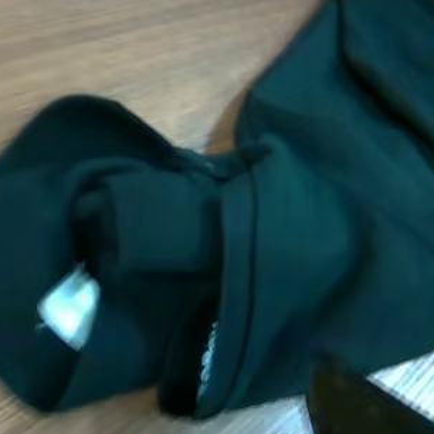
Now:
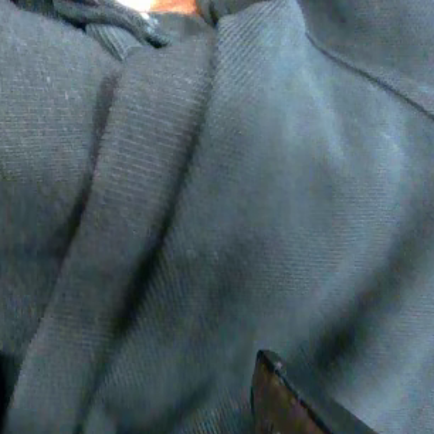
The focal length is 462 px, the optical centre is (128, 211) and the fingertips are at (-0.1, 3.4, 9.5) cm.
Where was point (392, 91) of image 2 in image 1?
[341, 188]
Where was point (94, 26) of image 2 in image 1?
[185, 169]
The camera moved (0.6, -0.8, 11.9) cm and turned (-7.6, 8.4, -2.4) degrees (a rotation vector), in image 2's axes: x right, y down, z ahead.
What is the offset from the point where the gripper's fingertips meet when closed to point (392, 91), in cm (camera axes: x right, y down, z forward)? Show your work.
In image 1: (341, 188)
Lens distortion: small
Corrected for the turn = (341, 188) rotated by (7.6, -8.4, 2.4) degrees = (268, 136)
Parallax in x = 268 - 392 = -124 px
Pixels from centre = 268 - 128 = 140 px
Depth = (focal length × move right - pixels from centre × move ahead) / parallax = (462 × 0.6 - 140 × 11.9) / (-124) = (277.2 - 1666) / (-124) = -1388.8 / (-124) = 11.2 cm
Right of the camera = (x - centre x) × depth / focal length = (392 - 128) × 11.2 / 462 = 6.4 cm
Down from the camera = (y - centre y) × depth / focal length = (91 - 211) × 11.2 / 462 = -2.9 cm
Offset = (right, down, depth) - fingertips = (6.4, -2.9, 11.2) - (-0.1, 3.4, 9.5) = (6.5, -6.3, 1.7) cm
Would closing now pinch that exact spot? no
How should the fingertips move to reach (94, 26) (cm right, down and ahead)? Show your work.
In image 1: (185, 169)
Lens distortion: small
Corrected for the turn = (185, 169) rotated by (7.6, -8.4, 2.4) degrees = (120, 108)
Parallax in y = 108 - 26 = 82 px
Pixels from centre = 108 - 211 = -103 px
Depth = (focal length × move down - pixels from centre × move ahead) / parallax = (462 × (-0.8) - (-103) × 11.9) / 82 = (-369.6 - (-1225.7)) / 82 = 856.1 / 82 = 10.4 cm
Right of the camera = (x - centre x) × depth / focal length = (94 - 128) × 10.4 / 462 = -0.8 cm
Down from the camera = (y - centre y) × depth / focal length = (26 - 211) × 10.4 / 462 = -4.2 cm
Offset = (right, down, depth) - fingertips = (-0.8, -4.2, 10.4) - (-0.1, 3.4, 9.5) = (-0.7, -7.6, 0.9) cm
Would closing now pinch that exact spot? no
